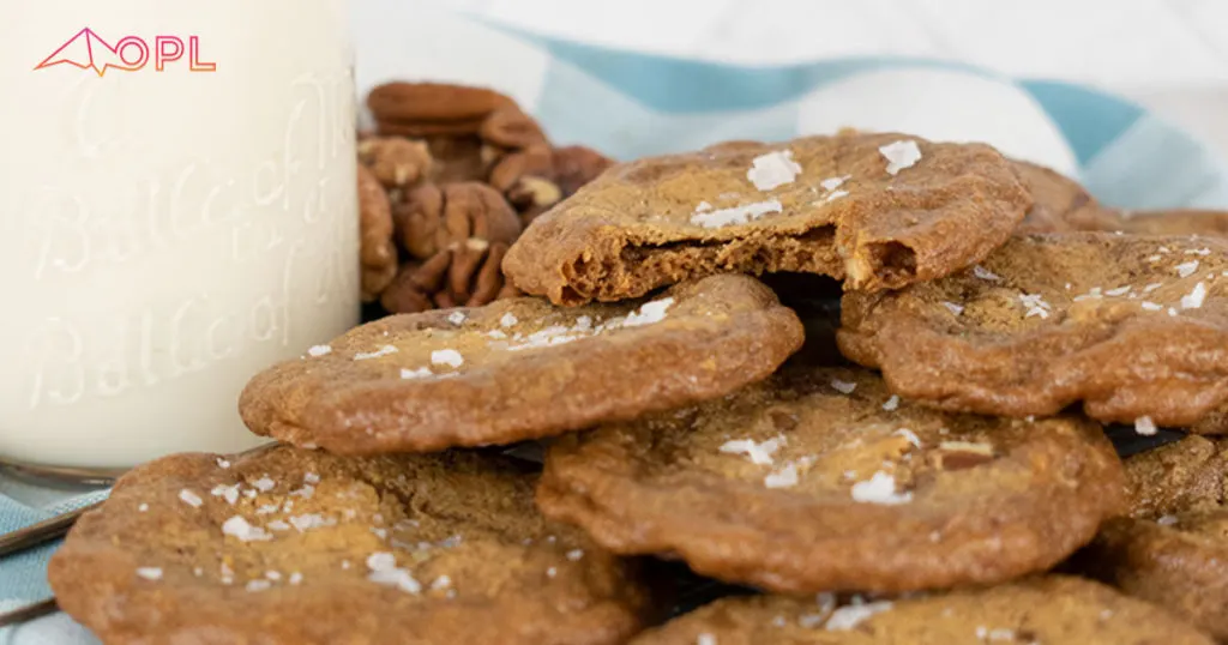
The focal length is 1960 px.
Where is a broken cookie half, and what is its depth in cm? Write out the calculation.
Position in the image: (776, 217)
Edge pixels: (507, 254), (1023, 192)
Size in pixels = √((1023 - 507)² + (254 - 192)²) = 520 px
Actual size ≈ 7.2 cm
Distance = focal length × actual size / size in pixels = 1960 × 7.2 / 520 = 27.1 cm
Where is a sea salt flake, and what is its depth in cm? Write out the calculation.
Position in the image: (736, 214)
Edge pixels: (692, 222), (782, 205)
Size in pixels = √((782 - 692)² + (222 - 205)²) = 92 px
Actual size ≈ 1.3 cm
Distance = focal length × actual size / size in pixels = 1960 × 1.3 / 92 = 27.7 cm
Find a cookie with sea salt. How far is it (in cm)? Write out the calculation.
Position in the image: (836, 486)
Edge pixels: (542, 481), (1121, 495)
Size in pixels = √((1121 - 542)² + (495 - 481)²) = 579 px
Actual size ≈ 7.0 cm
Distance = focal length × actual size / size in pixels = 1960 × 7.0 / 579 = 23.7 cm
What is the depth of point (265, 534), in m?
0.25
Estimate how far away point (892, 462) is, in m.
0.24
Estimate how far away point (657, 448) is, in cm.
24.8
